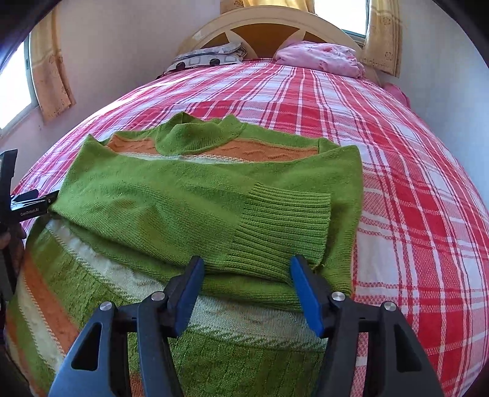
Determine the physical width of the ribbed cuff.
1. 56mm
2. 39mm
1
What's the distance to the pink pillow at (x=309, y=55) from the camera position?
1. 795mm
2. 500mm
1
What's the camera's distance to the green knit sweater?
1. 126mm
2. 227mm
1
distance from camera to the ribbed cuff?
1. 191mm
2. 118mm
2
